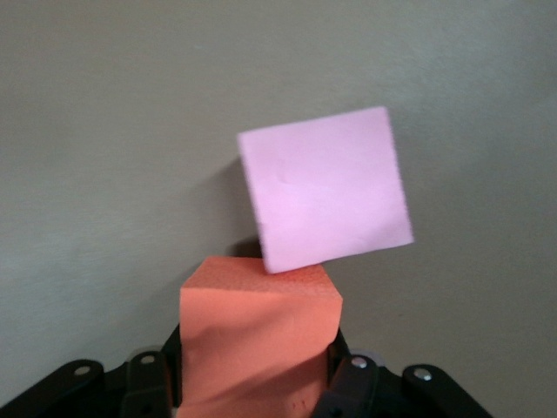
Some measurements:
Is point (524, 298) nearer the camera than point (177, 401), or is it the reverse?
Answer: It looks like point (177, 401) is nearer.
I'd like the distance from the camera to point (161, 274).
Answer: It's 0.195 meters away.
Which is more close to camera, point (152, 373) or point (215, 252)?
Answer: Point (152, 373), by the look of it.
What is the direct line distance between point (524, 298) and point (152, 373)?
Answer: Approximately 0.221 meters.
Give me the range from the camera to point (83, 303).
Answer: That's 0.193 meters.
What's the depth to point (20, 23)?
Answer: Roughly 0.182 meters.
